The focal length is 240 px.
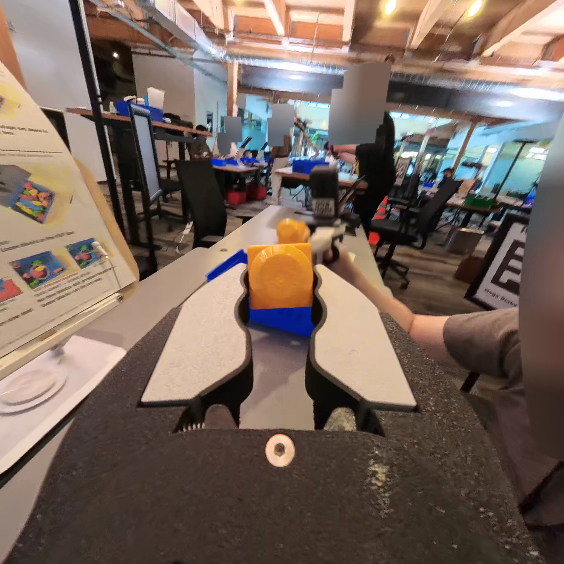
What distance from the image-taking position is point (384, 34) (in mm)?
4580

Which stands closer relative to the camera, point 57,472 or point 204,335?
point 57,472

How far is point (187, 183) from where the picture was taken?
52.98 inches

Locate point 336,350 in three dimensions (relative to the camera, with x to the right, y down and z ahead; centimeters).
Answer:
(1.8, 2.2, 7.7)

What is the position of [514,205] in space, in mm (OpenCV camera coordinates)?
(4215, -1373, 4327)

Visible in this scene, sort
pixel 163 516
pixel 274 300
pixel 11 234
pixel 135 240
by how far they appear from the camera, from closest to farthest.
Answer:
pixel 163 516
pixel 274 300
pixel 11 234
pixel 135 240

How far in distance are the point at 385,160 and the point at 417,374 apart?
223.7 centimetres

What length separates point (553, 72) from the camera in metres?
4.09

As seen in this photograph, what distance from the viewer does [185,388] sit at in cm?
6.5

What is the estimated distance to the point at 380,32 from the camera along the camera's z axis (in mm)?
4578

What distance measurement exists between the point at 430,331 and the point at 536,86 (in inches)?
261.74

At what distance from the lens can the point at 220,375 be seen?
0.224 feet

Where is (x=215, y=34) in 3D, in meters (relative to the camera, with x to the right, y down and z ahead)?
(-1.304, -4.926, 4.801)

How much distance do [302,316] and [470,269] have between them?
3.15 meters

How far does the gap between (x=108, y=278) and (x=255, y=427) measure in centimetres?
33.1

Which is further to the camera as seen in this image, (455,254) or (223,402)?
(455,254)

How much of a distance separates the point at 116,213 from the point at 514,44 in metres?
7.01

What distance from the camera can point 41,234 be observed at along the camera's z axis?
1.023ft

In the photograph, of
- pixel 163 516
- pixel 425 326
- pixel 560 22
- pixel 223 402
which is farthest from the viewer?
pixel 560 22

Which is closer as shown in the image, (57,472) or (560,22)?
(57,472)

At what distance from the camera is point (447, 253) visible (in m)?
3.83

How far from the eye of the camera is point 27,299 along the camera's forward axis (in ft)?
0.95

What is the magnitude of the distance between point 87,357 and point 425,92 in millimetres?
6834
